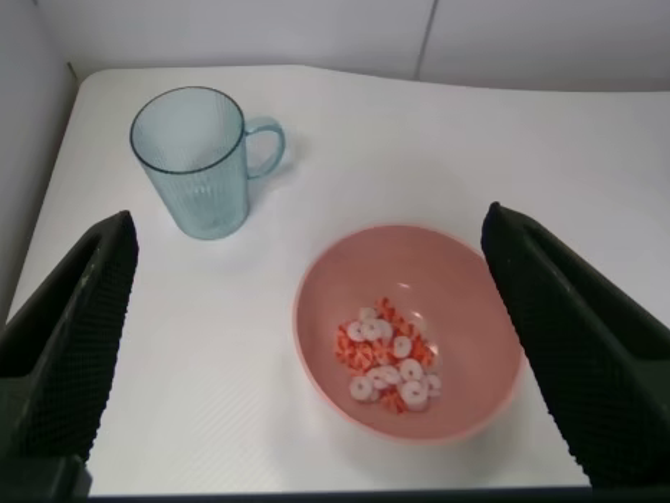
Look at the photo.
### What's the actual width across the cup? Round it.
~4 inches

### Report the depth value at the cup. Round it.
~15 inches

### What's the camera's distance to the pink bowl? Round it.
~14 inches

